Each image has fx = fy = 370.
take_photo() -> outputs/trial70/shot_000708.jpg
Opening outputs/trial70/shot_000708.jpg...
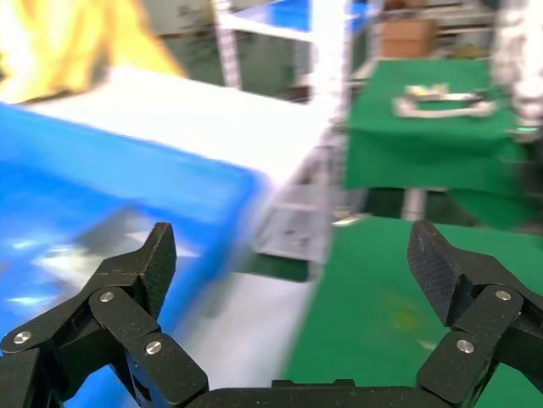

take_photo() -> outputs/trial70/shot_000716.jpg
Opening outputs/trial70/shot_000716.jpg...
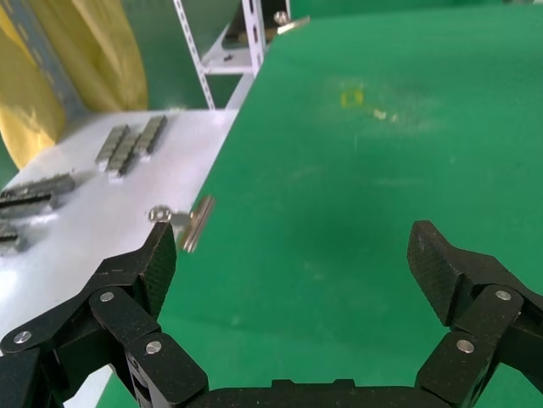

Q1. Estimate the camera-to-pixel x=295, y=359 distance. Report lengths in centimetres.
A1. Close to 27.7 centimetres.

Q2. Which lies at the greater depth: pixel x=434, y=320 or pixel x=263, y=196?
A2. It's pixel x=263, y=196.

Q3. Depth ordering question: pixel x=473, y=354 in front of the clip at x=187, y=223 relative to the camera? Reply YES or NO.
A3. YES

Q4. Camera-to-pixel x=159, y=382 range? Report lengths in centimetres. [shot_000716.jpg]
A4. 7.7 centimetres, roughly.

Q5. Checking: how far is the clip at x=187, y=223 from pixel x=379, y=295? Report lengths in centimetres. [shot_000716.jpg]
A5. About 20.6 centimetres.

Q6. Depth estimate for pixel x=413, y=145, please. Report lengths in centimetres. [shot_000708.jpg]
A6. Roughly 103.4 centimetres.

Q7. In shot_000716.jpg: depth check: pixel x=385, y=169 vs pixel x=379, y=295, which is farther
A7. Pixel x=385, y=169 is further away.

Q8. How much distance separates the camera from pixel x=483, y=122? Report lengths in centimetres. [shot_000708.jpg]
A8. Roughly 96.0 centimetres.

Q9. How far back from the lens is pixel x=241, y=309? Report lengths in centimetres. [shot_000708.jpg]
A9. About 77.8 centimetres from the camera.

